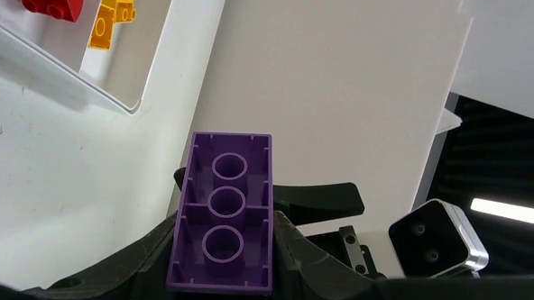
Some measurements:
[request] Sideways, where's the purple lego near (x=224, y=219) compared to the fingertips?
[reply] 0.2 cm to the left
